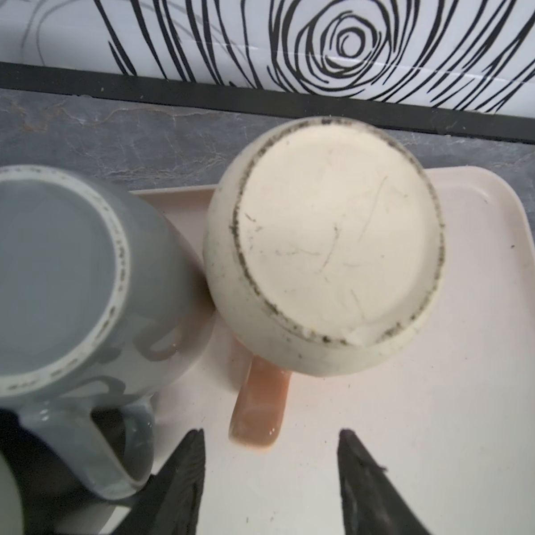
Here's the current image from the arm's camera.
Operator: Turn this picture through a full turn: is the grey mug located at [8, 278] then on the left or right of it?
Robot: left
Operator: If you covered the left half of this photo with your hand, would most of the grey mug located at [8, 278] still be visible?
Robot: no
